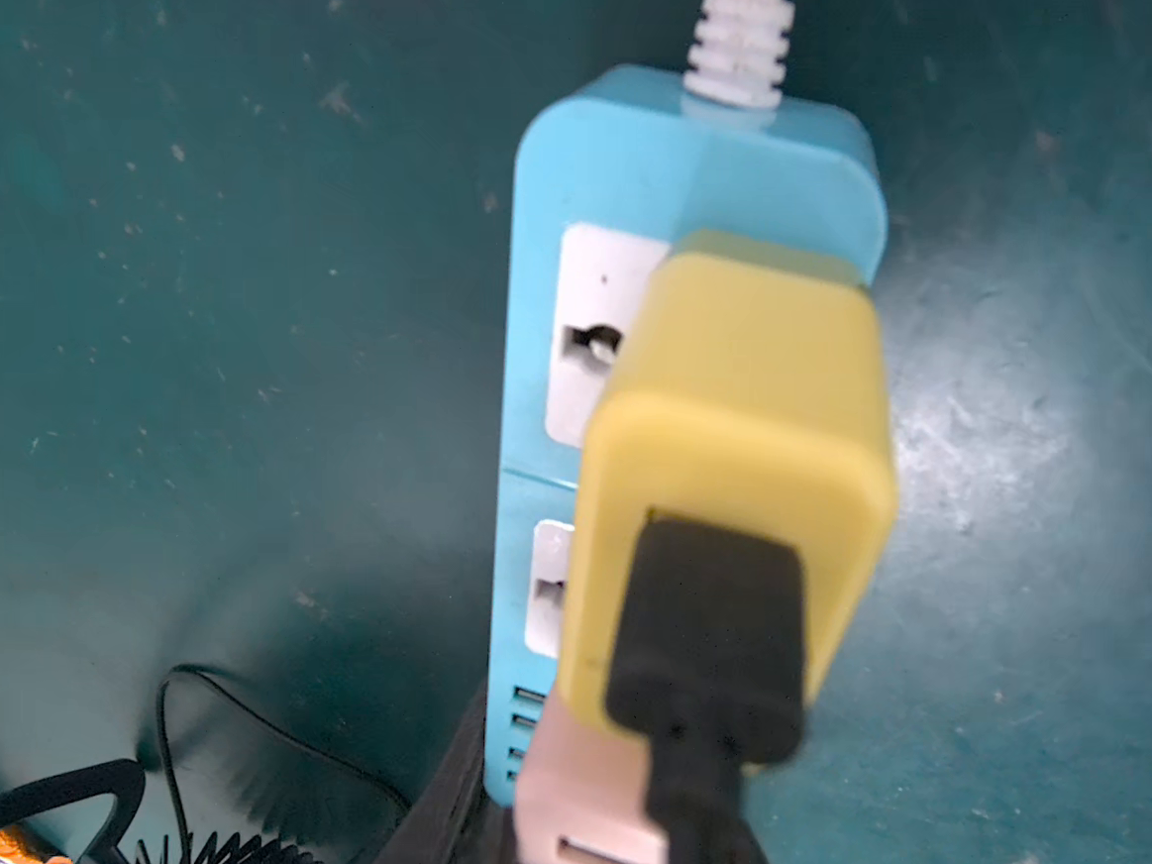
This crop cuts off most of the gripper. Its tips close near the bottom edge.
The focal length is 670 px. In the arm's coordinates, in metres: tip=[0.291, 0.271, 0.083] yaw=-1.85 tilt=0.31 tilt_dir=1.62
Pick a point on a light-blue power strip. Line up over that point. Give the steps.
Light-blue power strip: at (637, 160)
Spot straight below the gripper: (594, 860)
Gap right in the picture: about -0.006 m, after correcting for the viewing angle (in raw pixels, the point is right of the landing spot)
Gap up in the picture: about 0.080 m
Picture right, in the arm's axes = (cos(yaw), sin(yaw)) = (cos(-1.85), sin(-1.85)) = (-0.276, -0.961)
Picture up, in the arm's axes = (-sin(yaw), cos(yaw)) = (0.961, -0.276)
Move = gap right * picture right + gap up * picture up = -0.006 * (-0.276, -0.961) + 0.080 * (0.961, -0.276) = (0.079, -0.016) m
Target = tip + move = (0.291, 0.271) + (0.079, -0.016) = (0.370, 0.255) m
Length of the move = sqrt(0.079^2 + (-0.016)^2) = 0.081 m
Already lined up (within 0.02 m)? 0.081 >= 0.02, so no
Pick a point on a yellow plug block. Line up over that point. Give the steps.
Yellow plug block: at (743, 415)
Spot straight below the gripper: (594, 860)
Gap right in the picture: about 0.013 m
Gap up in the picture: about 0.065 m
Picture right, in the arm's axes = (cos(yaw), sin(yaw)) = (cos(-1.85), sin(-1.85)) = (-0.276, -0.961)
Picture up, in the arm's axes = (-sin(yaw), cos(yaw)) = (0.961, -0.276)
Move = gap right * picture right + gap up * picture up = 0.013 * (-0.276, -0.961) + 0.065 * (0.961, -0.276) = (0.059, -0.030) m
Target = tip + move = (0.291, 0.271) + (0.059, -0.030) = (0.350, 0.241) m
Length of the move = sqrt(0.059^2 + (-0.030)^2) = 0.066 m
Already lined up (within 0.02 m)? 0.066 >= 0.02, so no
